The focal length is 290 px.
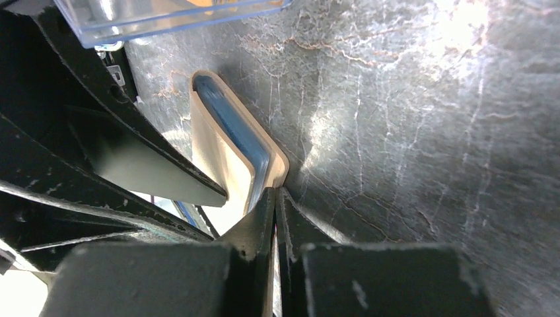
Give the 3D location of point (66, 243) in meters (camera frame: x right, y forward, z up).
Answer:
(-0.094, 0.125, -0.037)

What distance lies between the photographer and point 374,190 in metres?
0.097

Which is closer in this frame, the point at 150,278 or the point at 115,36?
the point at 150,278

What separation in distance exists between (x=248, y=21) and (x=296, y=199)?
8.4 centimetres

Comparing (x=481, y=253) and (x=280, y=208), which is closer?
(x=481, y=253)

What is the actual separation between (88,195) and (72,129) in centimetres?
4.5

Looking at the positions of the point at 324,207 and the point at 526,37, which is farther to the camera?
the point at 324,207

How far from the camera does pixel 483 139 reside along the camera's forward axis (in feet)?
0.208

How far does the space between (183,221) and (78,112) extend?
68 mm

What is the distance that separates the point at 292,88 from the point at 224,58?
56 millimetres

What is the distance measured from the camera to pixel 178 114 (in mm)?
267

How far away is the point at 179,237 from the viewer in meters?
0.136

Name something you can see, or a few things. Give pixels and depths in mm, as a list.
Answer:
- desk [409, 132]: 77 mm
- card holder [224, 142]: 144 mm

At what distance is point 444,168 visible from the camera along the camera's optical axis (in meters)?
0.074

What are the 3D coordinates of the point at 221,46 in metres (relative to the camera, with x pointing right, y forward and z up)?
(-0.029, 0.146, 0.058)

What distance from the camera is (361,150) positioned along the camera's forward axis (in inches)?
3.74

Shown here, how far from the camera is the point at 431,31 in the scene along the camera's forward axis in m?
0.063

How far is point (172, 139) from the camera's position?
0.331m
